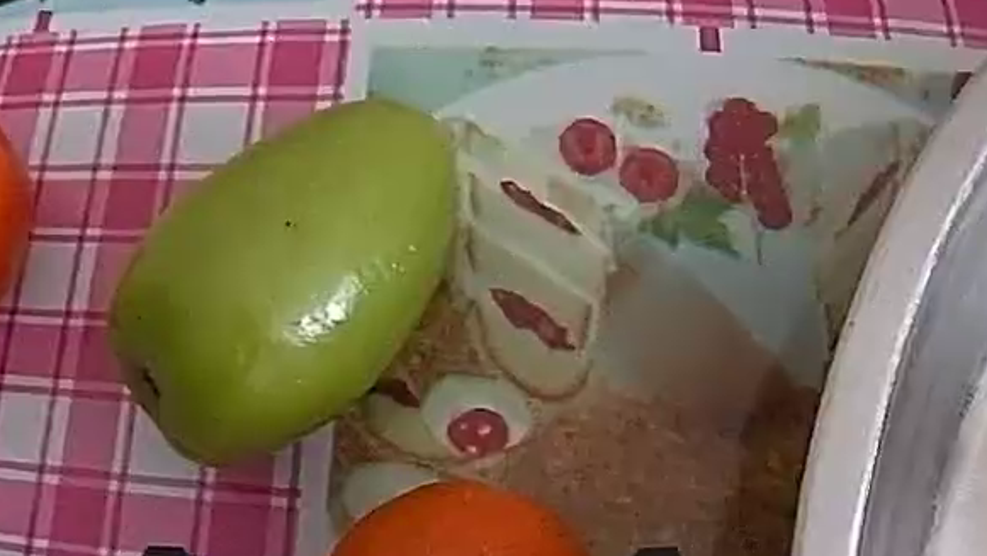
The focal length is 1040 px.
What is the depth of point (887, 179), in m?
0.157
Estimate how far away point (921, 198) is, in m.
0.121
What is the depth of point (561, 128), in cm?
16.7
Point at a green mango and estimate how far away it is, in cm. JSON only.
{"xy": [279, 284], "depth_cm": 12.9}
